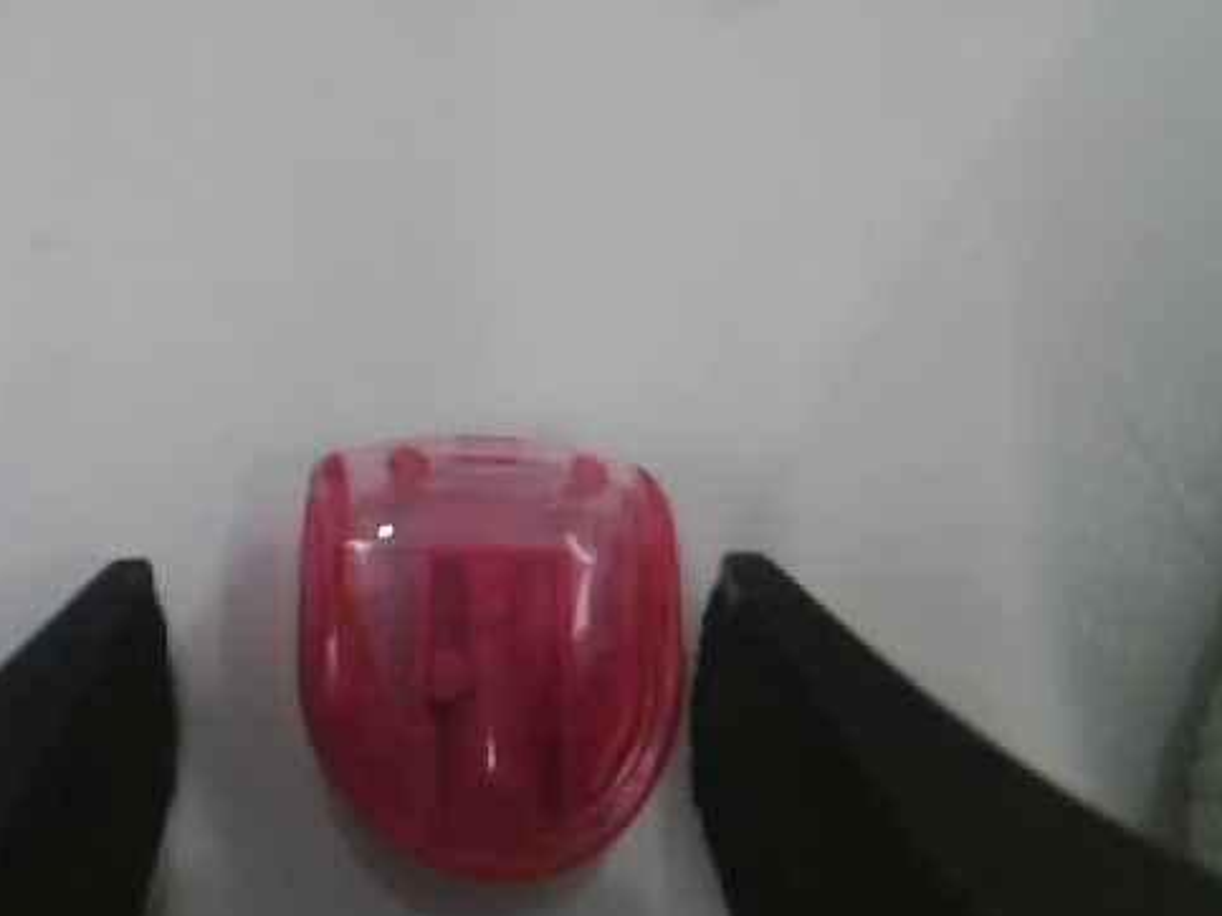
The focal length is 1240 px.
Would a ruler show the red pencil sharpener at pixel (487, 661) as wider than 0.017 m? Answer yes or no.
Yes.
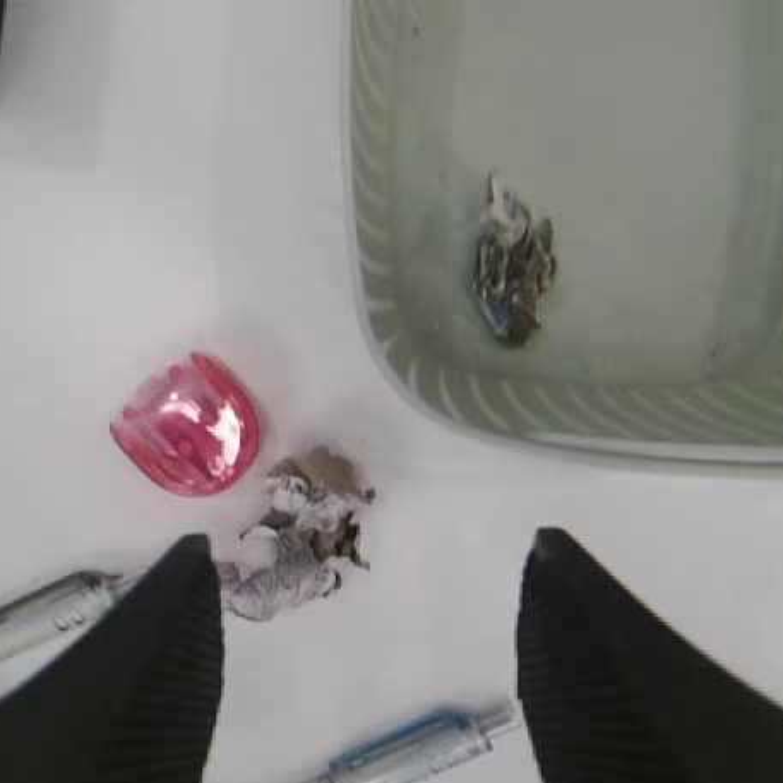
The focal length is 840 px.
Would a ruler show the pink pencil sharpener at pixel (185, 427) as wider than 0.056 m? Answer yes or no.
No.
